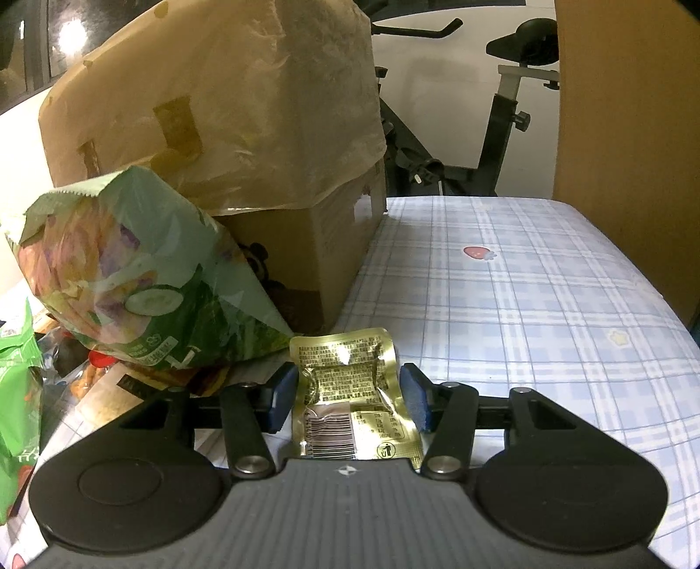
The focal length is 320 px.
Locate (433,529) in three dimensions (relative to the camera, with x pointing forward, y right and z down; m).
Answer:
(0.039, 0.013, 0.036)

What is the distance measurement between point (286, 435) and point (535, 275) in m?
0.217

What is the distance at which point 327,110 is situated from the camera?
0.517ft

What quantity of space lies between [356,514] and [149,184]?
0.108 meters

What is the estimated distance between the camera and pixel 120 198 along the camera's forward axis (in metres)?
0.078

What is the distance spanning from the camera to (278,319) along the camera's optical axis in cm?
18.4

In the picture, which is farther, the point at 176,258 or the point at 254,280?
the point at 254,280

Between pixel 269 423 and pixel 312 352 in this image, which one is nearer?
pixel 269 423

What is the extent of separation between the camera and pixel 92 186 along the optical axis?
69mm

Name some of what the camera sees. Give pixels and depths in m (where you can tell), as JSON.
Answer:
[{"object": "brown panel", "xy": [626, 131]}, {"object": "exercise bike", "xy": [498, 137], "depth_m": 0.718}, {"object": "green vegetable-chip bag", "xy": [131, 280], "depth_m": 0.101}, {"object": "gold foil packet", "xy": [350, 394], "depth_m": 0.131}]

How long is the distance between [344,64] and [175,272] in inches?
6.40

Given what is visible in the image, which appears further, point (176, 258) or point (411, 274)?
point (411, 274)

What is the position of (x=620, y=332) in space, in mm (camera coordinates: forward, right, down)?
(164, 186, 28)

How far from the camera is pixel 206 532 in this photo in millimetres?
36

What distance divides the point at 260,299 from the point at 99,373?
0.140 m

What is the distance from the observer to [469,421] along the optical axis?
7.1cm

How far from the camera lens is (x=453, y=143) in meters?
1.096

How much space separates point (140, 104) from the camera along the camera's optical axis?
0.138 metres
